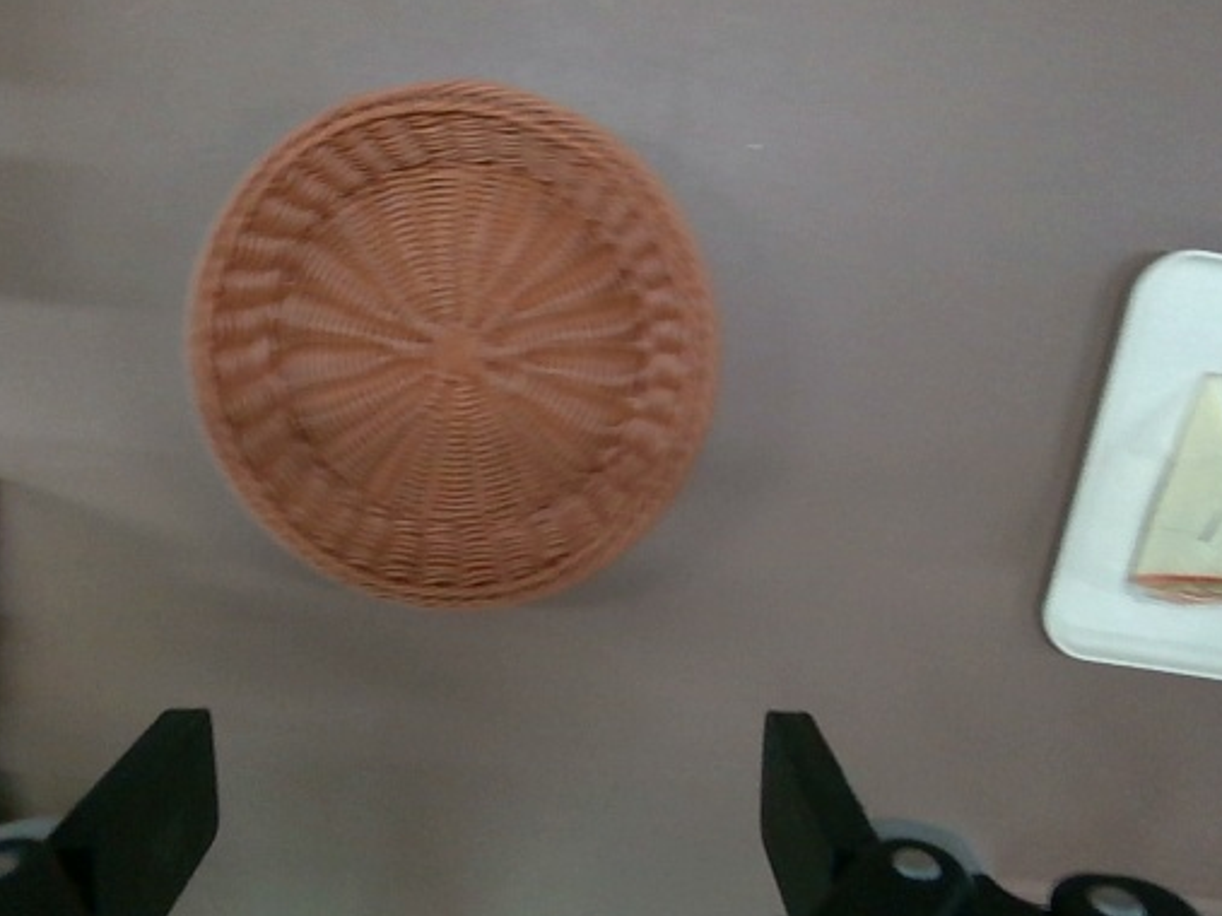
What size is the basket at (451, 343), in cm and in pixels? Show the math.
Physical size ≈ 29.1 cm
Edge pixels: (193, 375), (713, 313)
Apparent size = sqrt((713 - 193)^2 + (375 - 313)^2) = 524 px
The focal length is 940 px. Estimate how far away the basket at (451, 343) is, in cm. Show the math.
Depth = focal length * physical size / apparent size = 940 * 29.1 / 524 = 52.2 cm
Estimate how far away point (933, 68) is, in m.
0.54
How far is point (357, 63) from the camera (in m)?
0.54
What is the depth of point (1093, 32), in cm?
53.8
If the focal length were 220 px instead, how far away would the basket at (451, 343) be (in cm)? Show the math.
Depth = focal length * physical size / apparent size = 220 * 29.1 / 524 = 12.2 cm
